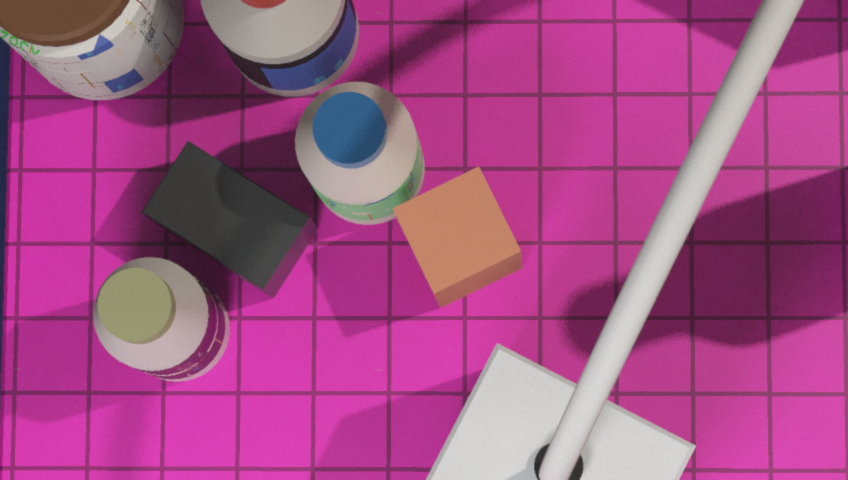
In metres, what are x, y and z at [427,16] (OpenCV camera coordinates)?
(0.002, -0.102, 1.071)

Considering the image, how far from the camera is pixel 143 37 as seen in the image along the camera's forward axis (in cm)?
100.5

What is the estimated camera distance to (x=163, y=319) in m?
0.944

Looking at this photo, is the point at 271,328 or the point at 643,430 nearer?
the point at 643,430

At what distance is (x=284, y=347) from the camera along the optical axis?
105.5 centimetres

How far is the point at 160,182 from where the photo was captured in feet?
3.369

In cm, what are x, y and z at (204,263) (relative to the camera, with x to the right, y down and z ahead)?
(-10.0, 1.1, 106.2)

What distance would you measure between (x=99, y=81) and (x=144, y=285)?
4.85 inches

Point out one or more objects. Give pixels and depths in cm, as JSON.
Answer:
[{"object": "block", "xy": [459, 237], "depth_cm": 99.3}]

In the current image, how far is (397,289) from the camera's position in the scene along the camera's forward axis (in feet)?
3.464

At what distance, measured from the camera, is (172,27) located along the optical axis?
3.429 ft

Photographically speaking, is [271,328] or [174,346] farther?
[271,328]

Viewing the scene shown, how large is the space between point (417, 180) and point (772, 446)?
0.197 meters

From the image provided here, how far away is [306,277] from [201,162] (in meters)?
0.075

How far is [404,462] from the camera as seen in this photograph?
104.6 centimetres

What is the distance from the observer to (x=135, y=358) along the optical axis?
3.184ft

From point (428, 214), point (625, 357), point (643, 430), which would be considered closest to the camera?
point (625, 357)

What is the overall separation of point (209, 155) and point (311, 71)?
0.190 ft
